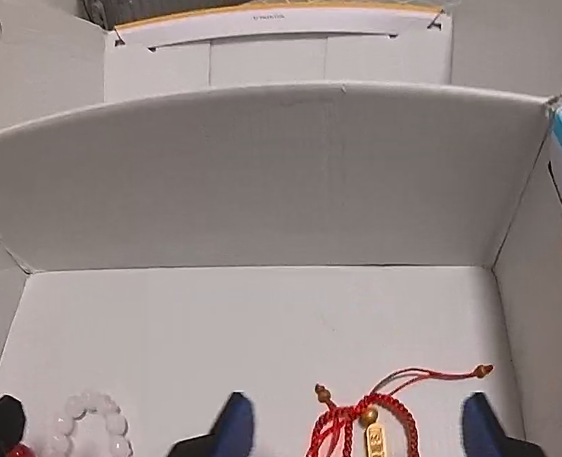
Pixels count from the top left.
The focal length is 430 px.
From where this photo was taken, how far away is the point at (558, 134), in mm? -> Around 151 millimetres.
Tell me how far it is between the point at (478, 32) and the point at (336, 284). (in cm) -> About 21.8 centimetres, straight-line.
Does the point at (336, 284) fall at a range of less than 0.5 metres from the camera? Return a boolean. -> true
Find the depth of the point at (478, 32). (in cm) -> The depth is 28.1 centimetres.
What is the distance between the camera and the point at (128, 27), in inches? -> I'd say 15.8 inches.
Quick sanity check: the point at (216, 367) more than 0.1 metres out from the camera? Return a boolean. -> true
